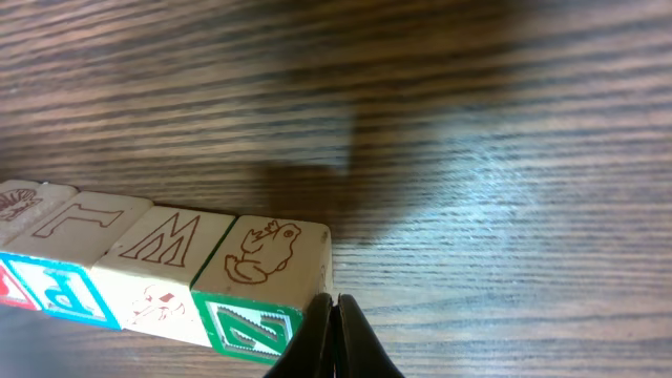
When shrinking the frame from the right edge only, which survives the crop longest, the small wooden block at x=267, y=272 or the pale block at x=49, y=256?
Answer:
the pale block
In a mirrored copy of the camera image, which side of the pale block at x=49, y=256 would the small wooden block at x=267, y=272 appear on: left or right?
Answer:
left
